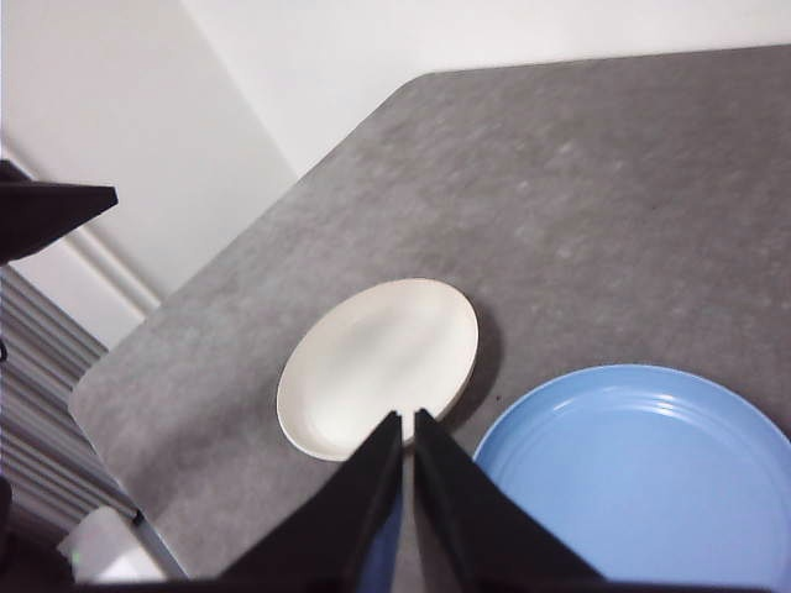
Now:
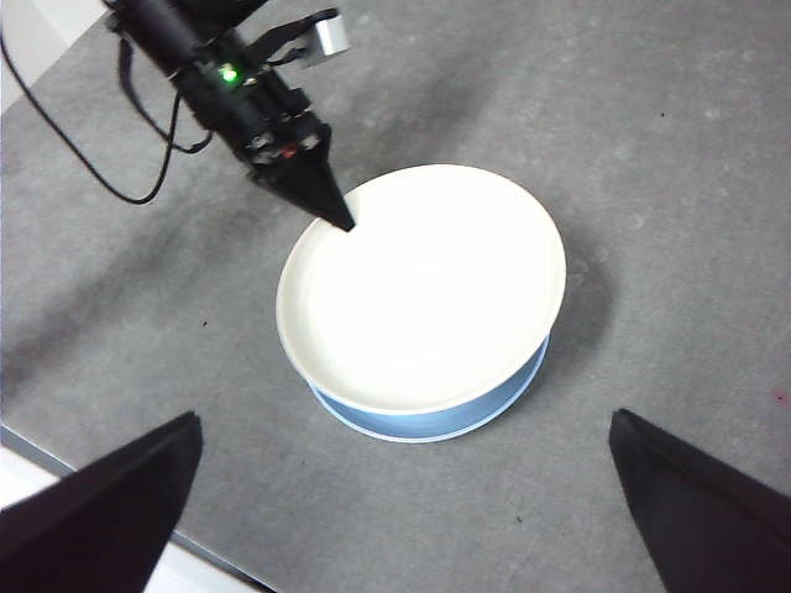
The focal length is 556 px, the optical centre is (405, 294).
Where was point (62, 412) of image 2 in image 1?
[216, 543]
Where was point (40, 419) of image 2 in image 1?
[195, 547]
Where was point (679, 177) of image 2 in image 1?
out of view
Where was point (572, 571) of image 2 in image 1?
out of view
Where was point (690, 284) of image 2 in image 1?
out of view
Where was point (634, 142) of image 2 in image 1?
out of view
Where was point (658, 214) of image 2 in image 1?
out of view
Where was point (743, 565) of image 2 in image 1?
on the gripper
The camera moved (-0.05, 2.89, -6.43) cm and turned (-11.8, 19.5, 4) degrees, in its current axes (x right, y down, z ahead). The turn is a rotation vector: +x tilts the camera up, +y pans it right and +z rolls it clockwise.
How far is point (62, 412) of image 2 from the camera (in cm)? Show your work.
Same point in image 1: (216, 543)
Lens distortion: small
Corrected for the turn = (216, 543) rotated by (11.8, -19.5, -4) degrees = (11, 468)
Shift in y = 468 - 412 = 56 px
Pixels from centre = 468 - 294 = 174 px
Depth = (focal length * move down - pixels from centre * move ahead) / shift = (556 * 2.89 - 174 * (-6.43)) / 56 = (1606.84 - (-1118.82)) / 56 = 2725.66 / 56 = 48.7 cm
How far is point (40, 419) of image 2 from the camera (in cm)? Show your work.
Same point in image 1: (195, 547)
Lens distortion: small
Corrected for the turn = (195, 547) rotated by (11.8, -19.5, -4) degrees = (-16, 477)
Shift in y = 477 - 419 = 58 px
Pixels from centre = 477 - 294 = 183 px
Depth = (focal length * move down - pixels from centre * move ahead) / shift = (556 * 2.89 - 183 * (-6.43)) / 58 = (1606.84 - (-1176.69)) / 58 = 2783.53 / 58 = 48.0 cm
